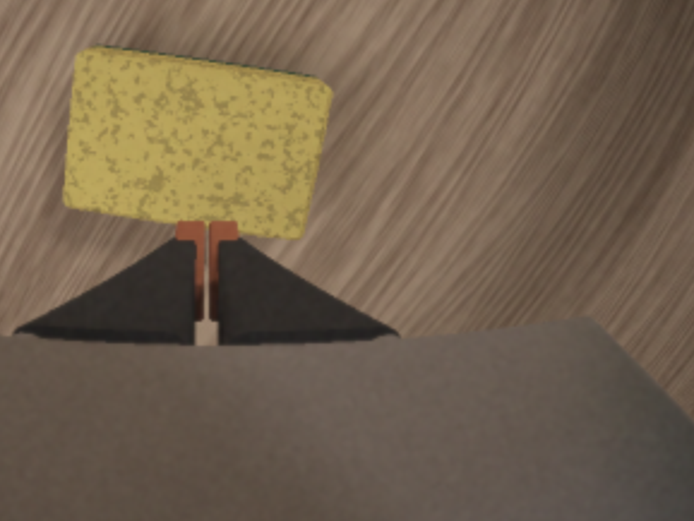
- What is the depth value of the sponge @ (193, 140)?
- 174 millimeters
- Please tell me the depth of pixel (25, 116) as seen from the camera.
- 181 millimeters
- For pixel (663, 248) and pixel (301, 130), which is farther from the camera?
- pixel (663, 248)
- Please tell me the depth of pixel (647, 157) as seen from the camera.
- 252 millimeters
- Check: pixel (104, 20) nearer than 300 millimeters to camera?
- yes
